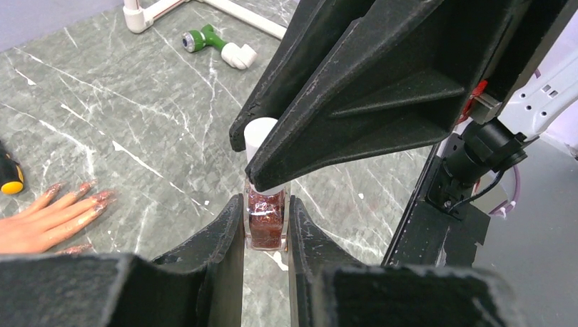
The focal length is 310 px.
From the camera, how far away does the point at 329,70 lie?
0.305 ft

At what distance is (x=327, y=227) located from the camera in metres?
0.460

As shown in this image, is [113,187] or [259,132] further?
[113,187]

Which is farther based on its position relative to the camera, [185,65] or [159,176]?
[185,65]

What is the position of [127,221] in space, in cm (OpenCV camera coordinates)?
(-21.3, 7.7, 39.9)

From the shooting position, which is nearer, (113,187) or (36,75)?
(113,187)

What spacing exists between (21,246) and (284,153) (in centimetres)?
38.1

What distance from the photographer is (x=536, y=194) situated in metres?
0.592

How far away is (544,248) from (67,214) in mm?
724

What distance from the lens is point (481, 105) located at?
12.0 centimetres

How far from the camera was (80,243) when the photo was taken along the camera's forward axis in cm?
37.1

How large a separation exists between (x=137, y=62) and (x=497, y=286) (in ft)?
2.118

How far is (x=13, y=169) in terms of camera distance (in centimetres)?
38.0

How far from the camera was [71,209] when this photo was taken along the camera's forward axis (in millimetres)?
370

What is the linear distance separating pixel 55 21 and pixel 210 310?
716 millimetres

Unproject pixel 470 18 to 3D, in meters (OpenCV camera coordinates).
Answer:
(0.054, -0.043, 0.093)

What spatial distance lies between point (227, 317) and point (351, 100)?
0.075m

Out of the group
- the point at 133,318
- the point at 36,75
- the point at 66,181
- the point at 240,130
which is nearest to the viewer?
the point at 133,318

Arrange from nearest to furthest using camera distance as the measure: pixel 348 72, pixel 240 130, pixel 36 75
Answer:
pixel 348 72, pixel 240 130, pixel 36 75

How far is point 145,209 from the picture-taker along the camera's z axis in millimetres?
413

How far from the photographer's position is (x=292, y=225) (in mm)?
110

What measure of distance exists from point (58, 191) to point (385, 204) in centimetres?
47.9

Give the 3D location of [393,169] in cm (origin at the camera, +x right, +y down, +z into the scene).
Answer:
(18.7, 1.0, 55.4)
